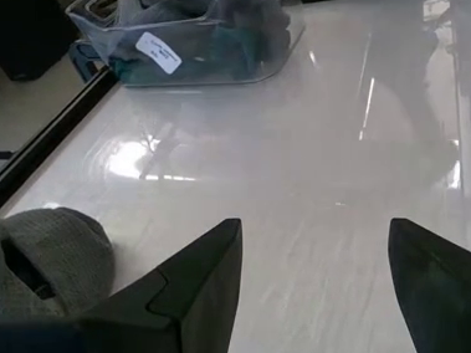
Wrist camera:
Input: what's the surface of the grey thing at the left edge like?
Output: it looks like a woven or knitted fabric with a fine texture.
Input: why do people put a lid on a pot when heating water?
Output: the lid keeps heat and steam in, so the water boils faster.
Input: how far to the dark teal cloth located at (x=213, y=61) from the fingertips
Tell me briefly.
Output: Approximately 383 mm.
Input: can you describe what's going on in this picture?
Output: a gripper's two dark fingers are reaching over a shiny, pale tabletop that's mostly empty. a clear plastic bin with cloth in it sits at the far side, and a rounded grey fabric item is at the left edge.
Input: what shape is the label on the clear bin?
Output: it's a rectangle with rounded corners.
